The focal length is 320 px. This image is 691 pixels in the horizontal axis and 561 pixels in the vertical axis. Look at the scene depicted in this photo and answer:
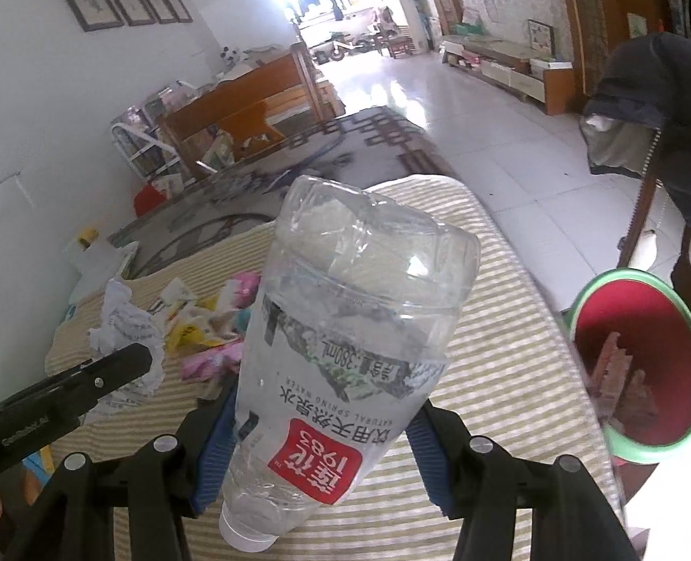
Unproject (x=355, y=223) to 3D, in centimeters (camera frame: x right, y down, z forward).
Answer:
(0.3, -1.4, 7.8)

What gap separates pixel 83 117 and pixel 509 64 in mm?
2912

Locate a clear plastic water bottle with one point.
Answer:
(343, 347)

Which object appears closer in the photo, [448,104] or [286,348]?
[286,348]

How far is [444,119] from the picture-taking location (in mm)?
2187

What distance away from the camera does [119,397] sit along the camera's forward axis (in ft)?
0.486

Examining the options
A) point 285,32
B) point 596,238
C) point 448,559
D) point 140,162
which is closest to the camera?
point 448,559

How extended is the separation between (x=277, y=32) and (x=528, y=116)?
2722 mm

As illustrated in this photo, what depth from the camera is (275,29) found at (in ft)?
8.965

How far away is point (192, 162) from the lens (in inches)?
29.71

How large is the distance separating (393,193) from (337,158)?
18.4cm

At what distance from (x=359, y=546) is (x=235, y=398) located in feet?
0.605

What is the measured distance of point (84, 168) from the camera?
75.8 centimetres

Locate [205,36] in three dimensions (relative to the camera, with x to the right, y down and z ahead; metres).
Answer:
(-1.329, -2.494, 2.325)

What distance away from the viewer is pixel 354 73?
3820 millimetres

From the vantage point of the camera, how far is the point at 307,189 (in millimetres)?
85

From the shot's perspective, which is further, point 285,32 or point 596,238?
point 285,32

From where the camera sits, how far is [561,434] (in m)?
0.183
